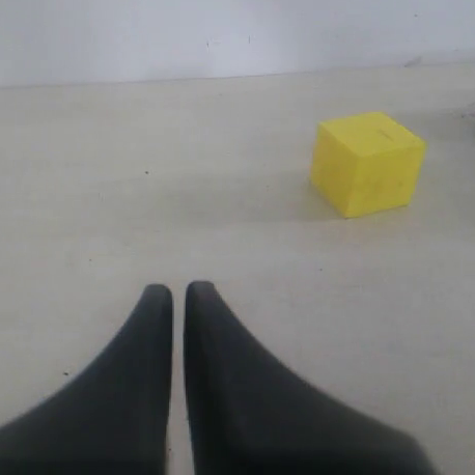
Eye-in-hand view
The left/right displacement of the yellow cube relative to the tool tip is 138 millimetres to the right.
The approach-axis offset between the TCP and the yellow cube is 261 millimetres.
